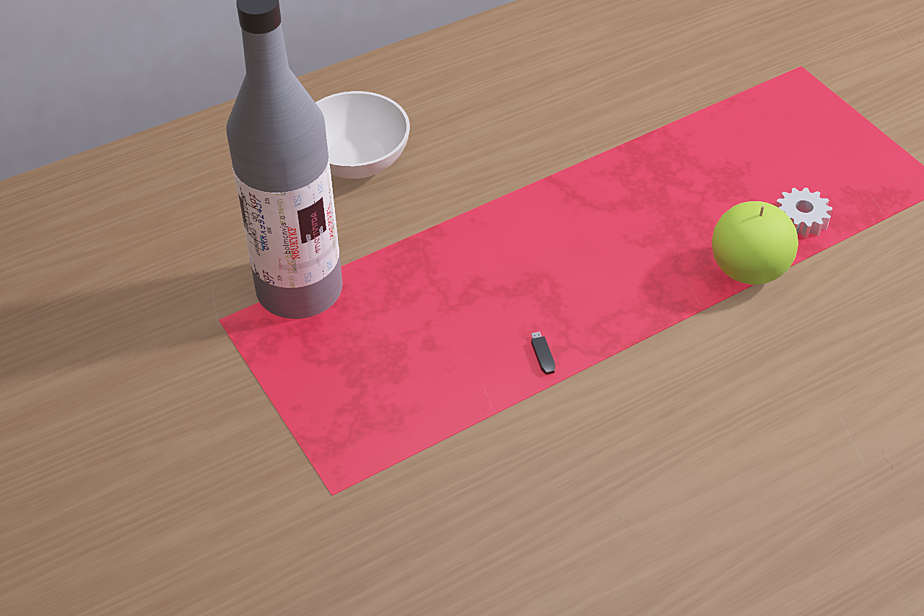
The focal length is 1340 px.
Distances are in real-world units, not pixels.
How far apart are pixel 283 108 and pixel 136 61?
0.518 m

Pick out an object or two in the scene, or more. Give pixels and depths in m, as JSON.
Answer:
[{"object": "bowl", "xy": [363, 133], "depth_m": 1.296}, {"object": "bottle", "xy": [282, 174], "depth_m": 1.022}]

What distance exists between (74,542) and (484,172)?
51.0 centimetres

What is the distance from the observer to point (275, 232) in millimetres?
1069

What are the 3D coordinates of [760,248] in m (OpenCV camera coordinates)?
(0.250, -0.050, 1.122)

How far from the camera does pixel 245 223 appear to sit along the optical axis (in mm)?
1085

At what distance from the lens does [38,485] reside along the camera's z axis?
40.88 inches

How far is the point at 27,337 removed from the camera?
1.137 m

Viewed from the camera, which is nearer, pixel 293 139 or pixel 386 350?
pixel 293 139

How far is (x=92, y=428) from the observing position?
107.4cm

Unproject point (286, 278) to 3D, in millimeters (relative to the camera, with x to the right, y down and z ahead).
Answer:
(-145, -25, 1109)

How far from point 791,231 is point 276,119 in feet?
1.464

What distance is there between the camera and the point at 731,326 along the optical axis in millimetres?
1140

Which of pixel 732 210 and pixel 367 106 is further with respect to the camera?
pixel 367 106

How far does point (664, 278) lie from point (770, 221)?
10.6 centimetres

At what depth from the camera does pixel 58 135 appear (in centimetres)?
146.2

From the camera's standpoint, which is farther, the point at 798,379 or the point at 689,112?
the point at 689,112

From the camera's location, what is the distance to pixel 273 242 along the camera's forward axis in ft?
3.538
